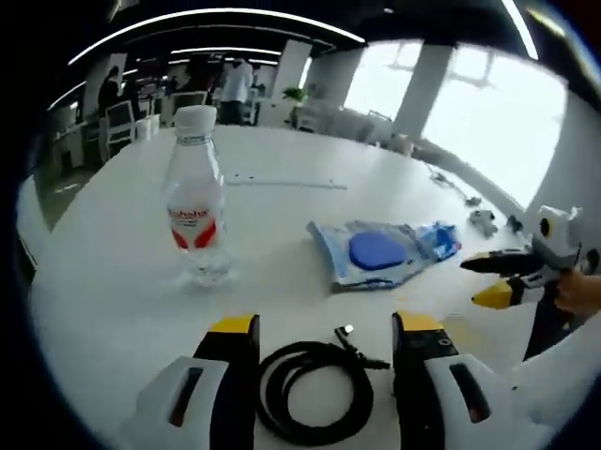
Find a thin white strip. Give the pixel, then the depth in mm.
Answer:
[282,181], 425 mm

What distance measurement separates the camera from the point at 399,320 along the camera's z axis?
0.316 ft

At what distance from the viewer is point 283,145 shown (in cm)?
64.7

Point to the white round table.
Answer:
(113, 309)

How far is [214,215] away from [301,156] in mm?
509

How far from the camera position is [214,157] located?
0.130 meters

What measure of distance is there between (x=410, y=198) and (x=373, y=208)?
21.7cm

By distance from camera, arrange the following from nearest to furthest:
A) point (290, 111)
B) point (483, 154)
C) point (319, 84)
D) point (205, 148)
point (205, 148) → point (483, 154) → point (290, 111) → point (319, 84)

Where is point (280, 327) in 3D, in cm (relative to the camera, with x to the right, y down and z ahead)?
(-4.0, 9.7, 18.3)

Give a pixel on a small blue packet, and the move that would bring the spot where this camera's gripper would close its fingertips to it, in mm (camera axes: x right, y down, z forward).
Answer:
(437, 239), offset (252, -34, 249)

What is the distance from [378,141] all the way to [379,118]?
0.289 metres

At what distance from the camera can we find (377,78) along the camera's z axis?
280.4 cm

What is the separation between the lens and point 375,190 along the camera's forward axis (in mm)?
525

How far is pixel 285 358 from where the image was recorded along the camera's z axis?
0.510 ft

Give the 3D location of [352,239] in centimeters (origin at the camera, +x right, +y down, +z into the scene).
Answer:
(5.0, 1.2, 30.3)

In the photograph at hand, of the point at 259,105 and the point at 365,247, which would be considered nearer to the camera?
the point at 365,247

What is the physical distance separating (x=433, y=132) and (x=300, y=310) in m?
2.799

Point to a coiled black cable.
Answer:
[310, 389]

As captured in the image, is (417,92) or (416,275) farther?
(417,92)

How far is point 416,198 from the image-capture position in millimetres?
586

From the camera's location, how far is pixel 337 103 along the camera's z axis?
393.7 cm

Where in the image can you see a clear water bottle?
(197, 197)
